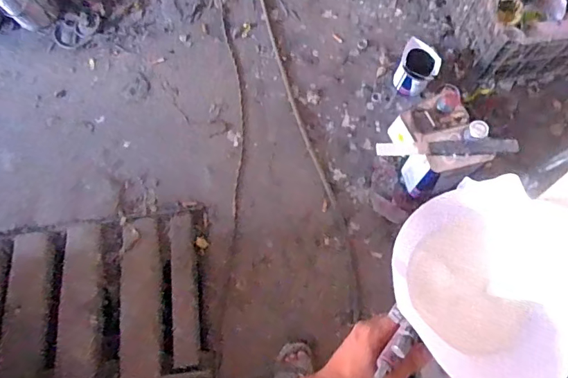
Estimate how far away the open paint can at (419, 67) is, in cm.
139.0
